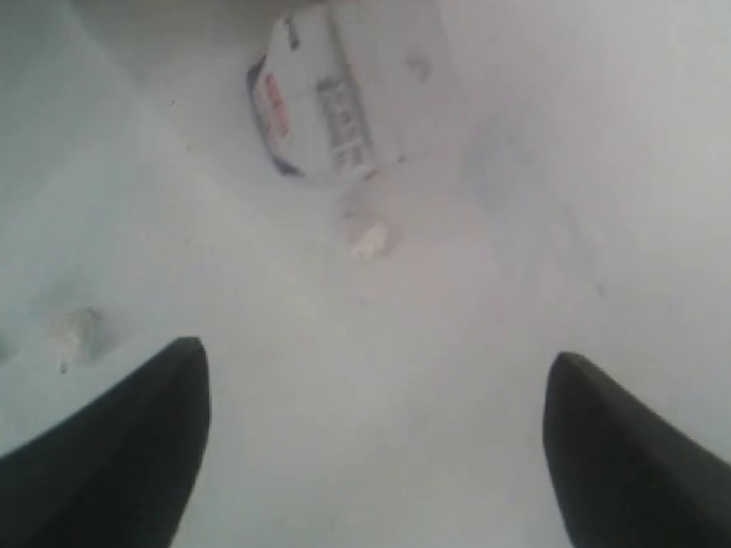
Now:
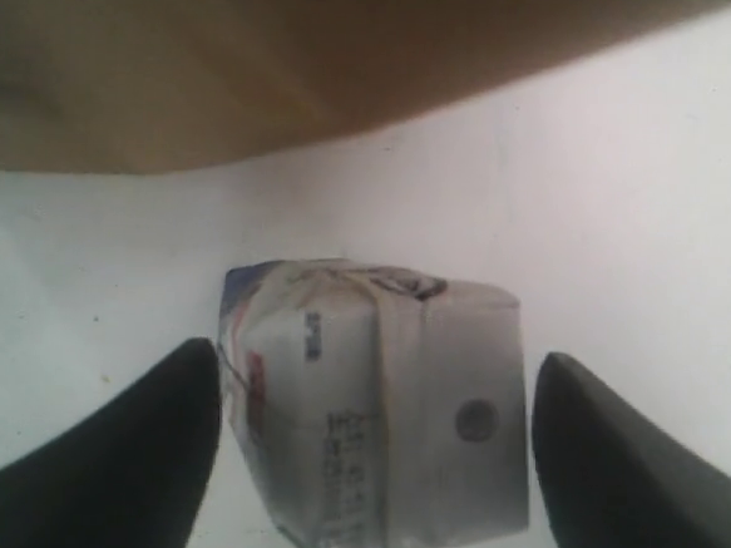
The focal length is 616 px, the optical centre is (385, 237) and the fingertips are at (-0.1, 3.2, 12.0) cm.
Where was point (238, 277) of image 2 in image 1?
[261, 66]
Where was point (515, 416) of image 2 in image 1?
[444, 58]
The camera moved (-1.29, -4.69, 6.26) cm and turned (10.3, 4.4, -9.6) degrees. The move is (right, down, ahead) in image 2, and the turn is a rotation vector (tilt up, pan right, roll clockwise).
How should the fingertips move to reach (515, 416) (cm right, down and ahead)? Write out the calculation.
Same point in image 1: (444, 58)
Lens distortion: small
Corrected for the turn = (444, 58) rotated by (-10.3, -4.4, 9.6) degrees = (414, 181)
Disparity in y = 181 - 416 = -235 px
Pixels from centre = 181 - 237 = -56 px
Depth = (focal length · move down - pixels from centre · move ahead) / disparity = (616 · (-4.69) - (-56) · 6.26) / (-235) = (-2889.04 - (-350.56)) / (-235) = -2538.48 / (-235) = 10.8 cm
Right of the camera = (x - centre x) · depth / focal length = (515 - 385) · 10.8 / 616 = 2.3 cm
Down from the camera = (y - centre y) · depth / focal length = (416 - 237) · 10.8 / 616 = 3.1 cm
From the fingertips = (right, down, depth) - fingertips = (2.3, 3.1, 10.8) - (-0.1, 3.2, 12.0) = (2.4, -0.1, -1.2) cm
Is that point where the fingertips would close? maybe
